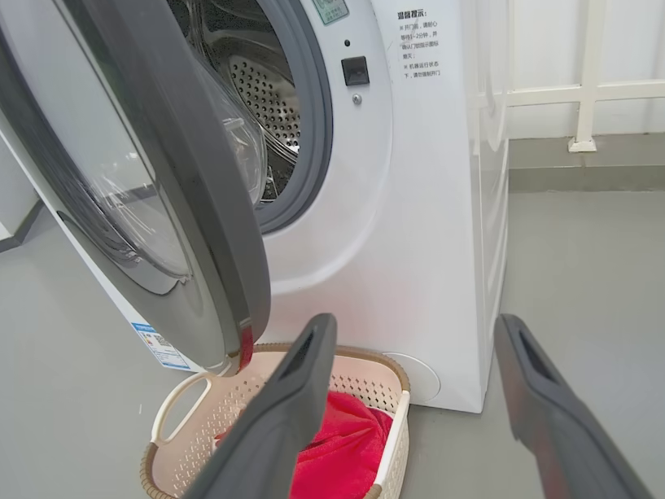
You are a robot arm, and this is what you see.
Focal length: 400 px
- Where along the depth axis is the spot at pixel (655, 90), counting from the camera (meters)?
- ~1.014 meters
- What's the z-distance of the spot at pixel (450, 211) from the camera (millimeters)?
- ~391 millimeters
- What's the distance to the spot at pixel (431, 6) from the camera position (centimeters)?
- ~31.1 centimeters
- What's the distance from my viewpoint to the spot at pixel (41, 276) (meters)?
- ~1.481 meters
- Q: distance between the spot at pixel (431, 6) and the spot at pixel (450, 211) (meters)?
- ~0.171 meters
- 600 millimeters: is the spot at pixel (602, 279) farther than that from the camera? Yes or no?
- Yes
